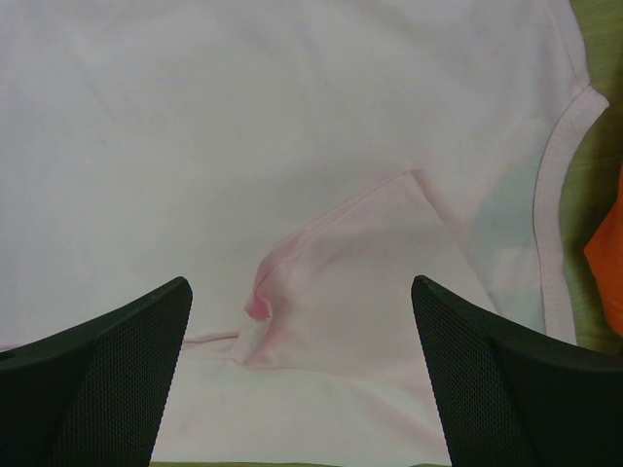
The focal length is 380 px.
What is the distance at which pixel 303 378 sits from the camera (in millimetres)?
266

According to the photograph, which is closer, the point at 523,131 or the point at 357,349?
the point at 523,131

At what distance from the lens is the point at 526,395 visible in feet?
0.23

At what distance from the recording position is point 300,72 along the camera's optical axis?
0.23 meters

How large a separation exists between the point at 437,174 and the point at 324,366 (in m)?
0.15

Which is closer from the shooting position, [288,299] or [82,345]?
[82,345]

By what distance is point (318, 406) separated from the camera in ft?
0.88

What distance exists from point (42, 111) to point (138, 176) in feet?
0.28

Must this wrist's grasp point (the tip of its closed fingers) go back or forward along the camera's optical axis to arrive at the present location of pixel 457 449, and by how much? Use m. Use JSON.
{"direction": "back", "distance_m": 0.045}

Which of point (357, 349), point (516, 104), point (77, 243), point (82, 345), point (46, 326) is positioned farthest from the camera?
point (46, 326)

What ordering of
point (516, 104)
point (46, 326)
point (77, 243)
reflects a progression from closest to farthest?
point (516, 104) → point (77, 243) → point (46, 326)

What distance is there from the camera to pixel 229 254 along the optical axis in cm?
25.9

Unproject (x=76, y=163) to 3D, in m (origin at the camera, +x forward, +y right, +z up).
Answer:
(0.270, -0.170, 0.051)

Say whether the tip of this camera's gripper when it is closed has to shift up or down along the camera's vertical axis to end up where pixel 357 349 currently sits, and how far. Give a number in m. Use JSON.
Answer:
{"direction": "down", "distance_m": 0.056}

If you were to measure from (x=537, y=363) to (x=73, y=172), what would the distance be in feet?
0.99

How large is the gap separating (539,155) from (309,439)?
0.24m

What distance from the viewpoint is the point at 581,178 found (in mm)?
206

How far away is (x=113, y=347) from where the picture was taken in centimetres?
9.3

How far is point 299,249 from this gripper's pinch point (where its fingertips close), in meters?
0.10

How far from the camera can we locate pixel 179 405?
0.959ft

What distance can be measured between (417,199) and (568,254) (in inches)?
3.54

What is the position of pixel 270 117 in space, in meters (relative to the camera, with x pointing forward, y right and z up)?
(0.235, -0.027, 0.073)

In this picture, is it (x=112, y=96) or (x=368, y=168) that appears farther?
(x=112, y=96)

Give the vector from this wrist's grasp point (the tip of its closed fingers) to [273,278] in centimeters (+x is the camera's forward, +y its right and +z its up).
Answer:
(10.7, -2.1, -0.9)

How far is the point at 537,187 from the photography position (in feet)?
0.69

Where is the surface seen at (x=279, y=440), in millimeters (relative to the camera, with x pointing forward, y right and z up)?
(280, -25, -151)

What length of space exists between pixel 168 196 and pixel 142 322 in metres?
0.17
